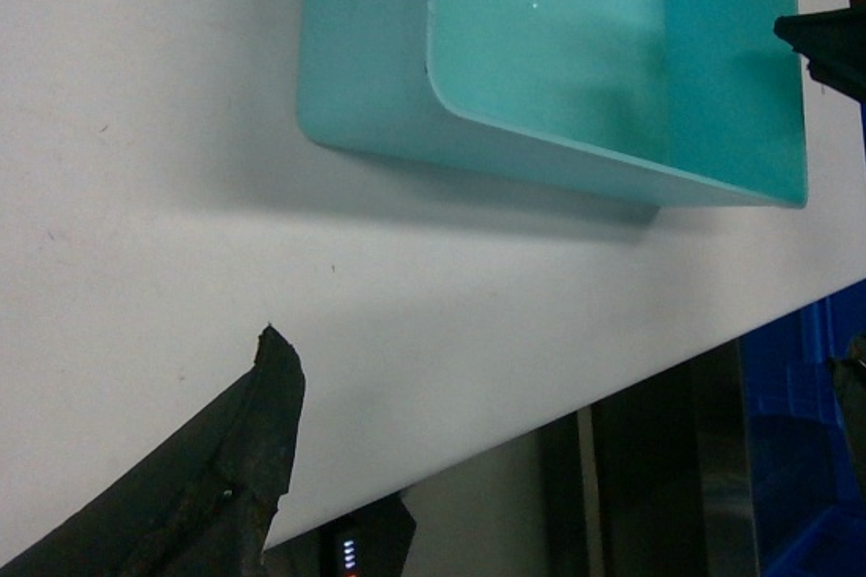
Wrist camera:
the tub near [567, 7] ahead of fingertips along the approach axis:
13 inches
